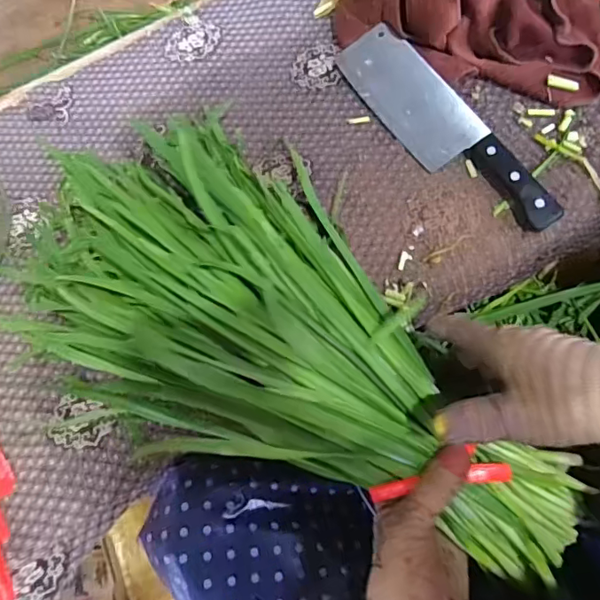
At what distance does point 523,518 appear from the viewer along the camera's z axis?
35.2 cm

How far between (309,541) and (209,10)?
21.39 inches

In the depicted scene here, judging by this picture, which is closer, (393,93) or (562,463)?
(562,463)

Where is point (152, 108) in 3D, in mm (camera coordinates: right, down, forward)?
(-157, -207, 542)

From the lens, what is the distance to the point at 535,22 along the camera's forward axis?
1.340 ft

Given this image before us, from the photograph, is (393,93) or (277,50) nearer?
(393,93)

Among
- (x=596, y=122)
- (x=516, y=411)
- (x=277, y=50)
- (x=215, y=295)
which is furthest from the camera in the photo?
(x=277, y=50)

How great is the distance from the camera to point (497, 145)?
0.42 m

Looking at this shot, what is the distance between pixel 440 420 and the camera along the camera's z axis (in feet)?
1.02

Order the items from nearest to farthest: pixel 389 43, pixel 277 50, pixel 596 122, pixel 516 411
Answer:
pixel 516 411
pixel 596 122
pixel 389 43
pixel 277 50

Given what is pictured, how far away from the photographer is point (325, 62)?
509 millimetres

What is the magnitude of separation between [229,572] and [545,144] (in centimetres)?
41.7

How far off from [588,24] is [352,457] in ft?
1.35

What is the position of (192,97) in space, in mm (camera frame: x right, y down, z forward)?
(-113, -218, 533)

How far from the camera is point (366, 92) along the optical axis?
0.48m

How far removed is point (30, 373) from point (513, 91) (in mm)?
509

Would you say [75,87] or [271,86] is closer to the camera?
[271,86]

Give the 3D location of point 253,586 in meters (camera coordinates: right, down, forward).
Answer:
(-0.029, 0.185, 0.371)

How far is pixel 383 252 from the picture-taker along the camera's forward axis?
1.446 feet

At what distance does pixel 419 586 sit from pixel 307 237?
250 mm

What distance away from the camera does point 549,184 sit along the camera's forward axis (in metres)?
0.42

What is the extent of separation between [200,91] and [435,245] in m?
0.30

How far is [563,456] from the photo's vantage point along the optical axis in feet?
1.27
